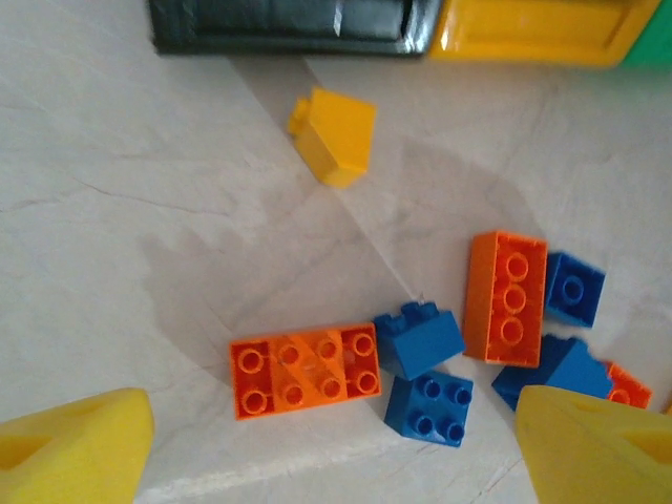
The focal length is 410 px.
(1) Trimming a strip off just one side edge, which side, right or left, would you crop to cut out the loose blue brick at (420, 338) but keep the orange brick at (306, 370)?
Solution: right
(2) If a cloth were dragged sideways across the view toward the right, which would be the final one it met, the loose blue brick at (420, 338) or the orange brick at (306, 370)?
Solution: the loose blue brick
